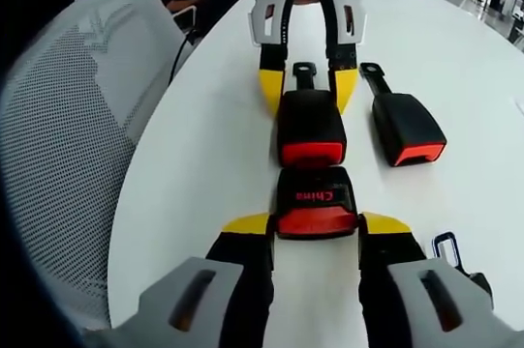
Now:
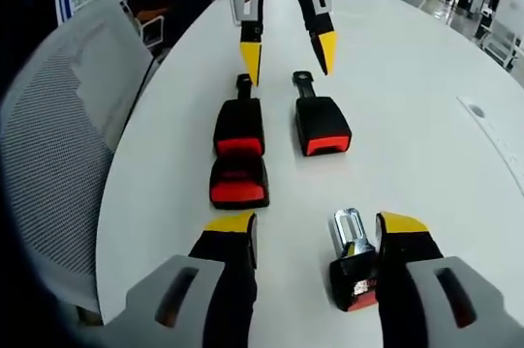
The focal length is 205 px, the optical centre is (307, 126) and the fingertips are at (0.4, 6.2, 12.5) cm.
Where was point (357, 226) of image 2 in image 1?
[453, 253]
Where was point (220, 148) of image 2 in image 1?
[287, 153]
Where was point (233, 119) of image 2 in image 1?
[302, 117]
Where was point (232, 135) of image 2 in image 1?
[305, 138]
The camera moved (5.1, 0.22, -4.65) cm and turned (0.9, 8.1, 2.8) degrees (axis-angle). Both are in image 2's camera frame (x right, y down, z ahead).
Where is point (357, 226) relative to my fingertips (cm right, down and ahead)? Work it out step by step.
In image 1: (453, 253)
Lens distortion: too large to triangulate
Depth ≈ 16.3 cm
Right of the camera ≈ 4.5 cm
Down from the camera ≈ 8.9 cm
From the fingertips = (right, down, depth) - fingertips = (4.5, 8.9, 16.3) - (0.4, 6.2, 12.5) = (4.1, 2.7, 3.8) cm
Between the fingers? no
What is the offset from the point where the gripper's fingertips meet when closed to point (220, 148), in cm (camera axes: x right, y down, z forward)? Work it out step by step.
In image 1: (287, 153)
Lens distortion: too large to triangulate
Depth ≈ 18.6 cm
Right of the camera ≈ -8.5 cm
Down from the camera ≈ 2.1 cm
From the fingertips = (right, down, depth) - fingertips = (-8.5, 2.1, 18.6) - (0.4, 6.2, 12.5) = (-8.9, -4.1, 6.1) cm
Between the fingers? no
